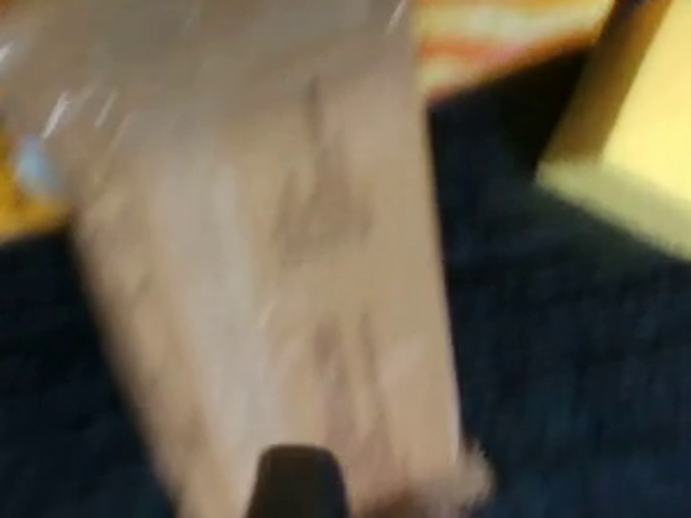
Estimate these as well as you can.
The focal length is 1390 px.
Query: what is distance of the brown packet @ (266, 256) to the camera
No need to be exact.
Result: ~8 in
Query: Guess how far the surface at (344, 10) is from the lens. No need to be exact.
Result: ~8 in
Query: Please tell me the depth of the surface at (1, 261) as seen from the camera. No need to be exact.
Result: ~10 in
